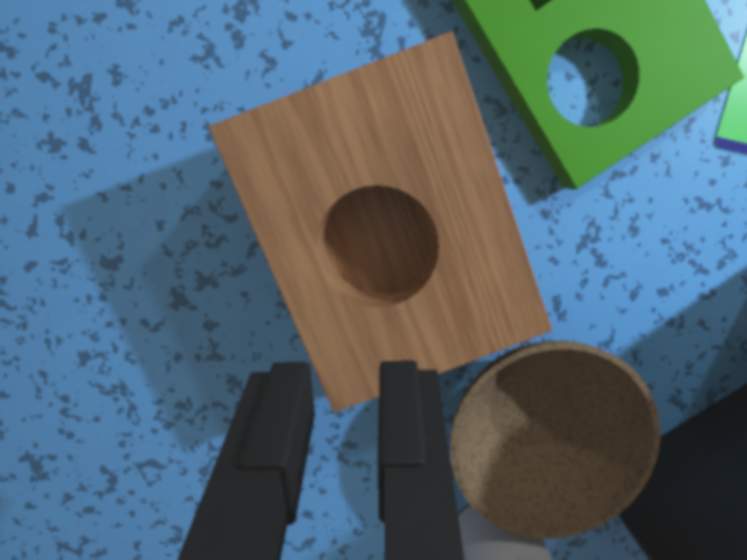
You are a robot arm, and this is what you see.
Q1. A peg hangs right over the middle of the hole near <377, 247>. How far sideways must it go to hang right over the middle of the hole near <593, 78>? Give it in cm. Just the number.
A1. 11.0

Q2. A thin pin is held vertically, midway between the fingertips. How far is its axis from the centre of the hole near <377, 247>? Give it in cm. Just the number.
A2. 2.6

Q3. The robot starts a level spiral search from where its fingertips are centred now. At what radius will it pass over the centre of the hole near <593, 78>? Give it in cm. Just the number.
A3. 13.1

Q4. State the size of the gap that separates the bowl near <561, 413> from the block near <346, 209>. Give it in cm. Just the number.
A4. 1.0

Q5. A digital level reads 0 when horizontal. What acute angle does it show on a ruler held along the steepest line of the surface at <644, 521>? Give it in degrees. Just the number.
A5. 90

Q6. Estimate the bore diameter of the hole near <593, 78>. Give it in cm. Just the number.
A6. 3.9

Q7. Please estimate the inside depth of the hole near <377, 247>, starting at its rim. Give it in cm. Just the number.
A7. 2.5

